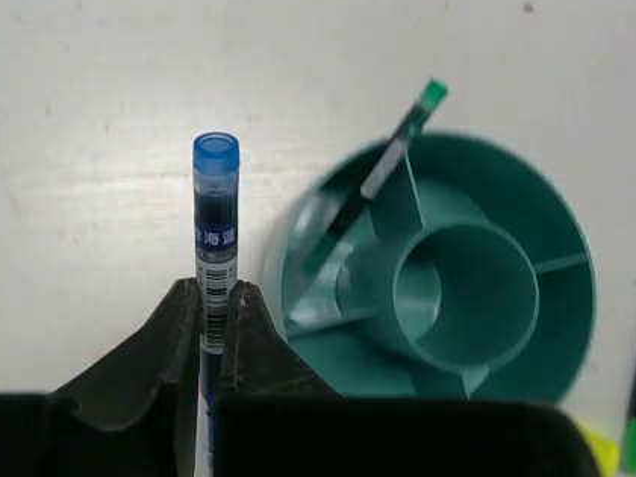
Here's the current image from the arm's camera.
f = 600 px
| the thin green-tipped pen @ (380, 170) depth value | 272 millimeters |
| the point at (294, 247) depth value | 288 millimeters |
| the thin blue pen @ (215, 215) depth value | 124 millimeters |
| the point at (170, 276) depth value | 341 millimeters |
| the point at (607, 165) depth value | 407 millimeters |
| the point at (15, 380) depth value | 318 millimeters |
